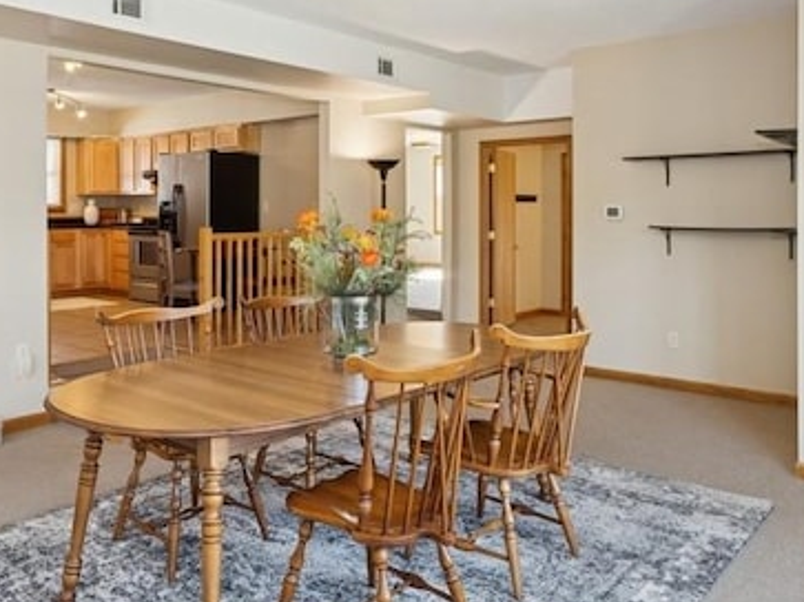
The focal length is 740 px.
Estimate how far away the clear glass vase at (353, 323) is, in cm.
290.8
